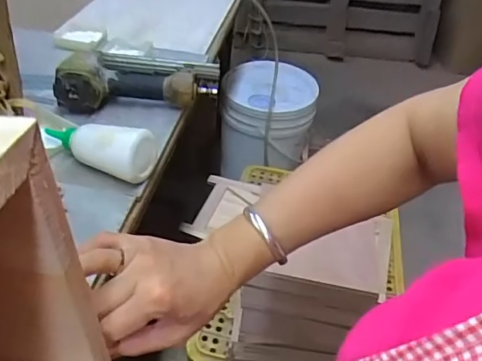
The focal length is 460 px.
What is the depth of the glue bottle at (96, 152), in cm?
57.2
